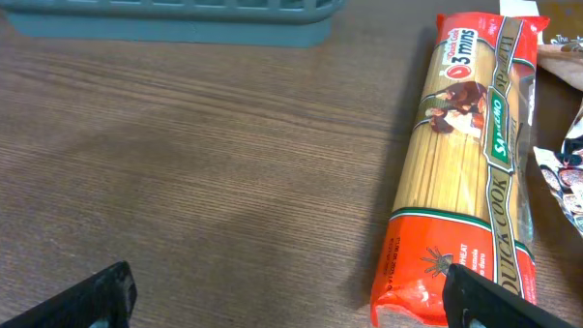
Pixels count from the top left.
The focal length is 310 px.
Input: the depth at the point at (395, 282), in cm? Answer in JSON.
Output: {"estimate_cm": 16.5}
Input: Tell me how far into the scene the point at (309, 285) sits, measured from the camera. Answer in cm. Answer in JSON.
Output: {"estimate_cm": 18.9}
Input: Estimate the distance between the camera and the point at (258, 109). Answer in cm. Answer in JSON.
Output: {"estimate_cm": 26.8}
Input: How far apart are the point at (517, 243) and the point at (308, 65) in real space, point to point, in cm? Answer in JSON.
Output: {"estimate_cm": 21.9}
Input: What's the z-distance of the point at (413, 308) from the camera, in cm? Answer in JSON.
Output: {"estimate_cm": 15.7}
Input: Range to the point at (308, 65), in cm? Answer in JSON.
Output: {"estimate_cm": 30.3}
